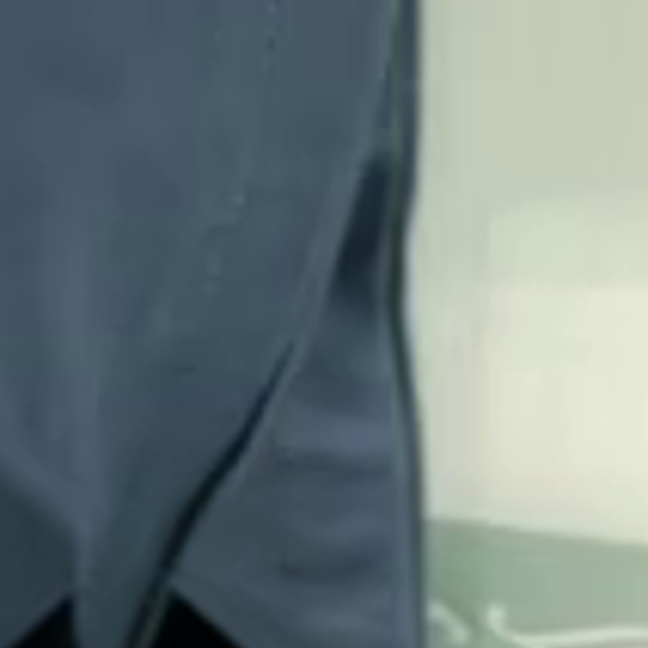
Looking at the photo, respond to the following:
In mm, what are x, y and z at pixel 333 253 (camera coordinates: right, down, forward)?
(1, -10, 209)

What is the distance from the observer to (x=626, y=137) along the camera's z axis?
0.189 m

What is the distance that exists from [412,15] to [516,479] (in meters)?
0.074

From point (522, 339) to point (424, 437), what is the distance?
0.024m

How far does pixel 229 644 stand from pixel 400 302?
0.207 ft

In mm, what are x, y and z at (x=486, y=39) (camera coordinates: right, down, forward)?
(20, -37, 187)

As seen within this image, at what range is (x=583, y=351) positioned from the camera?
0.206 m

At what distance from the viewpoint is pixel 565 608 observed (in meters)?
0.230

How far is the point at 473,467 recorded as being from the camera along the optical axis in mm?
221

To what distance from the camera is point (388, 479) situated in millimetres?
226

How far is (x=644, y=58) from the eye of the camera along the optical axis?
183 mm

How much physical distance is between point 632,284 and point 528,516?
0.043 metres

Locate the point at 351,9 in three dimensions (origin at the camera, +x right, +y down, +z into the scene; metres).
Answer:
(0.003, -0.042, 0.190)

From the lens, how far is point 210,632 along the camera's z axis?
17.3 cm

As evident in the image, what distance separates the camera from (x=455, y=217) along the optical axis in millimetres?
201

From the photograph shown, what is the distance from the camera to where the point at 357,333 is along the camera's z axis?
21.5 cm
